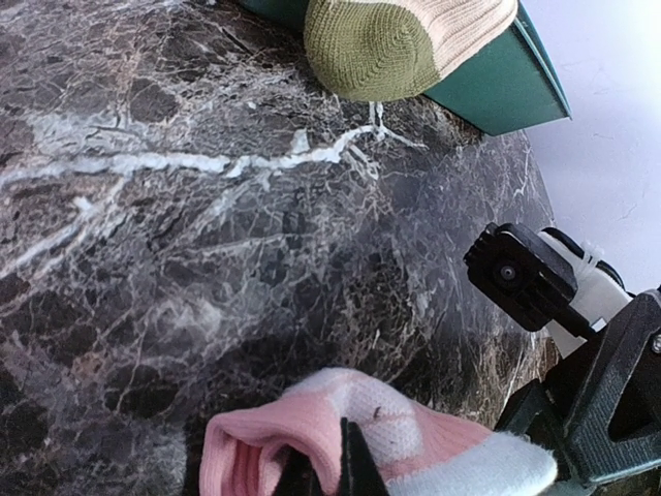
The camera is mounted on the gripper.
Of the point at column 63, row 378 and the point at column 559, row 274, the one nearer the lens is the point at column 63, row 378.
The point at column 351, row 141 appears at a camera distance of 157 mm.
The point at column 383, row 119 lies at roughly 179 mm from the camera.
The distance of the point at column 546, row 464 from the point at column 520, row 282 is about 87 mm.
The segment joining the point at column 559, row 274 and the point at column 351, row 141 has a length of 112 mm.
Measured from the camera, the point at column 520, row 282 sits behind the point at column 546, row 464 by 68 mm.
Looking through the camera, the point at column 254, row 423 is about 76 mm away.
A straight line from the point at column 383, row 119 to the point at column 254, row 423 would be 159 mm long.
